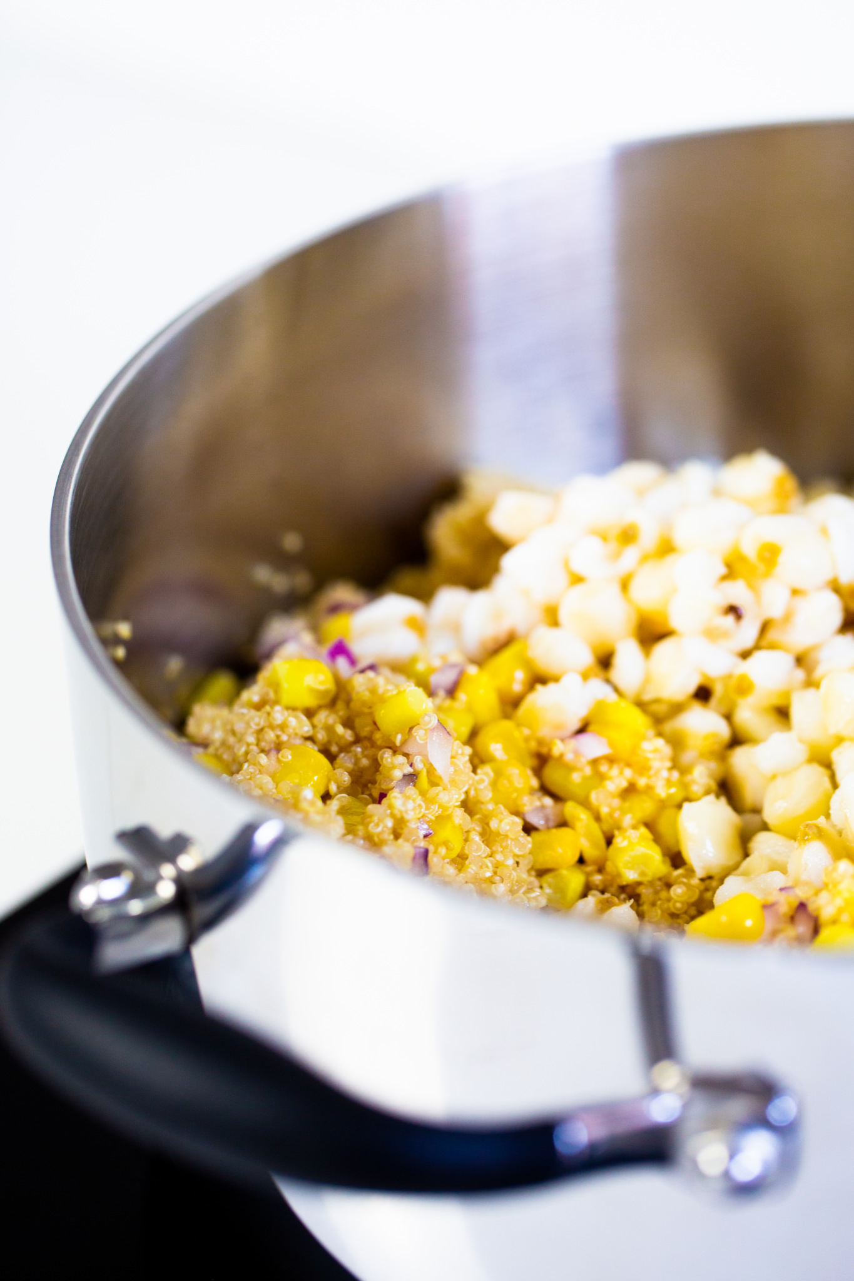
Query: What distance separates the white corn kernel at pixel (789,550) from the camera?
Result: 28.4 cm
Query: Need depth of the yellow corn kernel at pixel (796,798) from the camera.
Result: 25.9 cm
Query: Distance of the point at (439,201) from camera < 64 cm?
Result: Yep
Query: how much deeper in the frame is the point at (259,460) than the point at (650,834)
Result: 4.2 cm
Query: the depth at the point at (89,1057)?
Result: 18.3 cm
